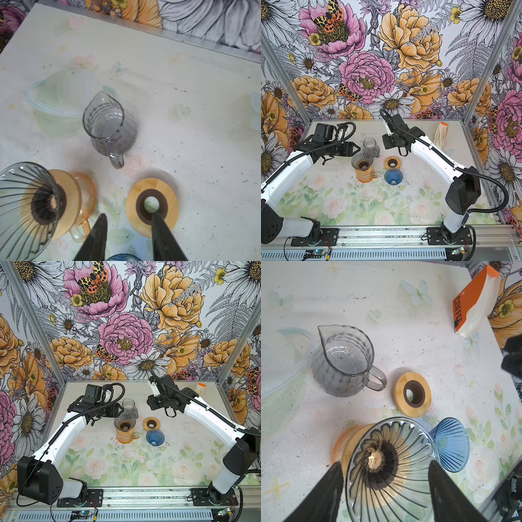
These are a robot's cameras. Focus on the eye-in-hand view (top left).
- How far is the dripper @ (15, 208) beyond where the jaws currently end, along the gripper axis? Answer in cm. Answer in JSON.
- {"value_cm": 9.1}
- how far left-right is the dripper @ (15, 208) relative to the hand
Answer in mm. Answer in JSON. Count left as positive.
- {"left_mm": 168}
